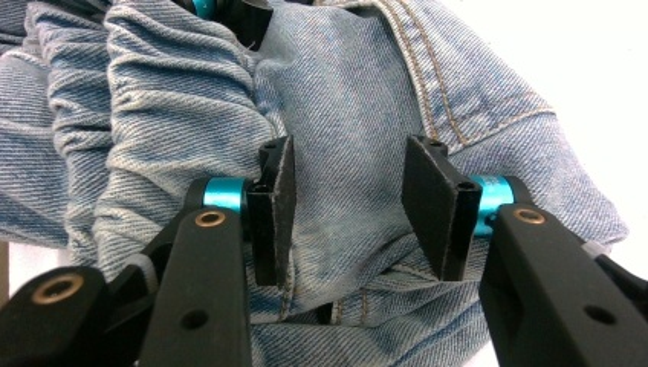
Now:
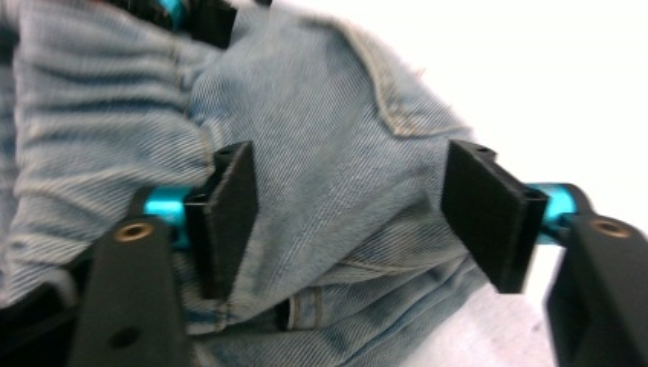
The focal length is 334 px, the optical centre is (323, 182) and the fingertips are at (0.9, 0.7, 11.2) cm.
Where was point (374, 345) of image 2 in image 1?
[426, 347]
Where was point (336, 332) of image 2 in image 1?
[383, 331]
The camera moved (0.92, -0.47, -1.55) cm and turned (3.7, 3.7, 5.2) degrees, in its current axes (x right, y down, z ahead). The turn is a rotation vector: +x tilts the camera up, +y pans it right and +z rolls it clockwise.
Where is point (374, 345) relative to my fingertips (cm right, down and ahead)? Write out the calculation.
In image 1: (426, 347)
Lens distortion: small
With the camera's turn undone = (426, 347) rotated by (-3.7, -3.7, -5.2) degrees = (421, 362)
Parallax in x = 421 - 374 = 47 px
Pixels from centre = 421 - 323 = 98 px
Depth = (focal length * move right - pixels from centre * move ahead) / parallax = (334 * 0.92 - 98 * (-1.55)) / 47 = (307.28 - (-151.9)) / 47 = 459.18 / 47 = 9.8 cm
Right of the camera = (x - centre x) * depth / focal length = (374 - 323) * 9.8 / 334 = 1.5 cm
Down from the camera = (y - centre y) * depth / focal length = (345 - 182) * 9.8 / 334 = 4.8 cm
From the fingertips = (right, down, depth) - fingertips = (1.5, 4.8, 9.8) - (0.9, 0.7, 11.2) = (0.6, 4.1, -1.4) cm
Between the fingers? no
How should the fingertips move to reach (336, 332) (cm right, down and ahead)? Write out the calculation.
In image 1: (383, 331)
Lens distortion: small
With the camera's turn undone = (383, 331) rotated by (-3.7, -3.7, -5.2) degrees = (377, 351)
Parallax in x = 377 - 336 = 41 px
Pixels from centre = 377 - 323 = 54 px
Depth = (focal length * move right - pixels from centre * move ahead) / parallax = (334 * 0.92 - 54 * (-1.55)) / 41 = (307.28 - (-83.7)) / 41 = 390.98 / 41 = 9.5 cm
Right of the camera = (x - centre x) * depth / focal length = (336 - 323) * 9.5 / 334 = 0.4 cm
Down from the camera = (y - centre y) * depth / focal length = (332 - 182) * 9.5 / 334 = 4.3 cm
From the fingertips = (right, down, depth) - fingertips = (0.4, 4.3, 9.5) - (0.9, 0.7, 11.2) = (-0.5, 3.6, -1.7) cm
Between the fingers? no
